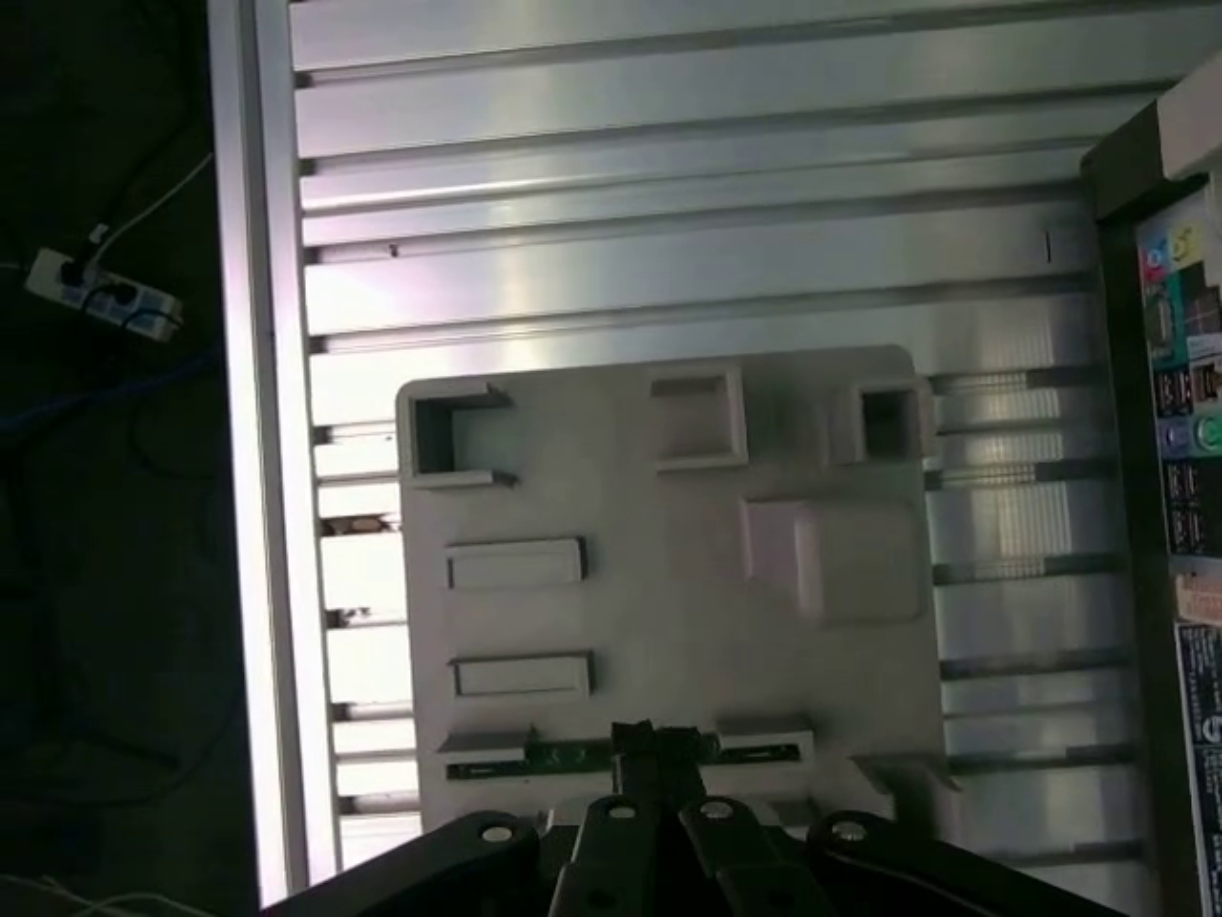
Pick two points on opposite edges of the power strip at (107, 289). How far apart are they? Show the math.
True size ≈ 7.7 cm
Edges: (95, 319), (114, 273)
Size in pixels = √((114 - 95)² + (319 - 273)²) = 50 px
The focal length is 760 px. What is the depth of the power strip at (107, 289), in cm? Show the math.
Distance = focal length × true size / size in pixels = 760 × 7.7 / 50 = 117.0 cm
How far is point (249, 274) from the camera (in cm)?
33.1
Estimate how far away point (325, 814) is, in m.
0.322
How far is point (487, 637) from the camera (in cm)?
31.3
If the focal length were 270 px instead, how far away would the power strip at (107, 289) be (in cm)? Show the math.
Distance = focal length × true size / size in pixels = 270 × 7.7 / 50 = 41.6 cm
